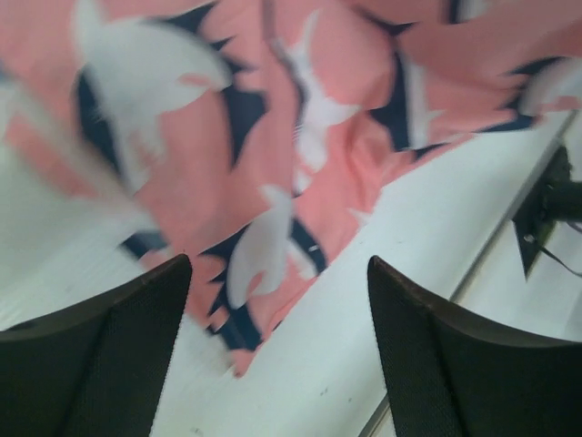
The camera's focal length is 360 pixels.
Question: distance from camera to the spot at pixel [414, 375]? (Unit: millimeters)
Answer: 91 millimetres

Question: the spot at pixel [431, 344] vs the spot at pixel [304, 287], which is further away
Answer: The spot at pixel [304, 287]

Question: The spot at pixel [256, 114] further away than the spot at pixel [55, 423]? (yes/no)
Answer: Yes

